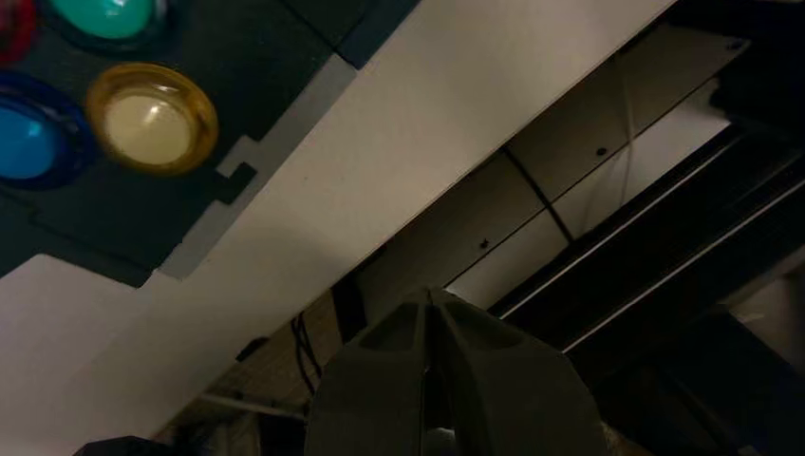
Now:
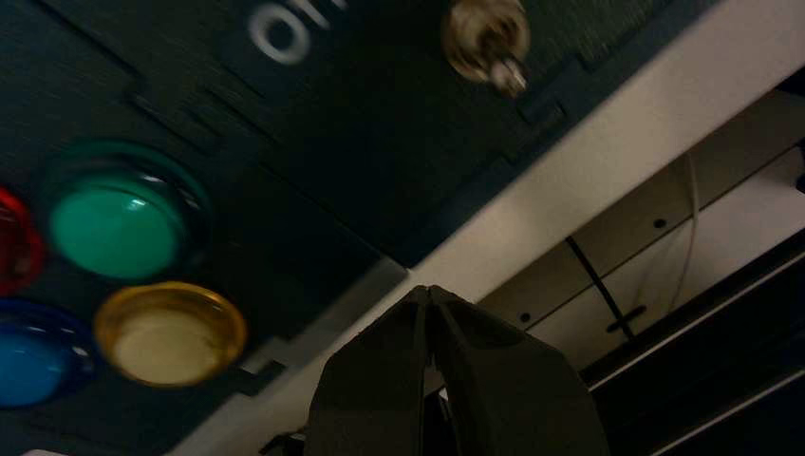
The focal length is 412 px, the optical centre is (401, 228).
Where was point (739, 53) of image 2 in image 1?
out of view
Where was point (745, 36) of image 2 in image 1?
out of view
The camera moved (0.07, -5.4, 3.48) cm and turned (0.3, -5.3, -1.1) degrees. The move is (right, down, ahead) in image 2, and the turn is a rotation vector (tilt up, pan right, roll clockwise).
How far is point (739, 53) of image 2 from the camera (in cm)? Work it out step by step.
In image 1: out of view, so can't triangulate
Depth by eye ~ 18.9 cm
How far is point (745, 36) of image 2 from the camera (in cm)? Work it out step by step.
In image 1: out of view, so can't triangulate
Depth by eye ~ 18.5 cm
